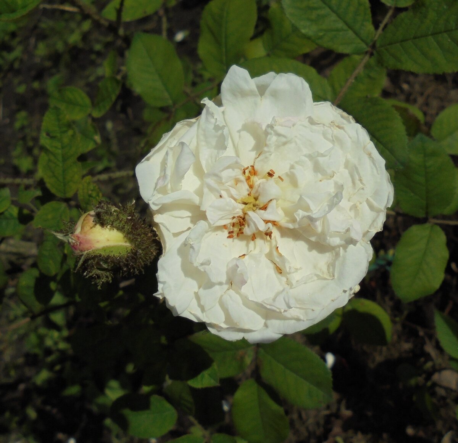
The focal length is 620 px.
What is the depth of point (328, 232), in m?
0.174
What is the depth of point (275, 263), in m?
0.183
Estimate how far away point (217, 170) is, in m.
0.172
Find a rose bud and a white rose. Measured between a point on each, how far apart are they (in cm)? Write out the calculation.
Rose bud: pixel (112, 241), depth ≈ 17.0 cm
White rose: pixel (264, 207), depth ≈ 18.6 cm
Offset in the image plane ≈ 4.4 cm
Depth offset = 18.6 - 17.0 = 1.6 cm
Distance = sqrt(offset in the image plane^2 + depth offset^2) = sqrt(4.4^2 + 1.6^2) = 4.7 cm
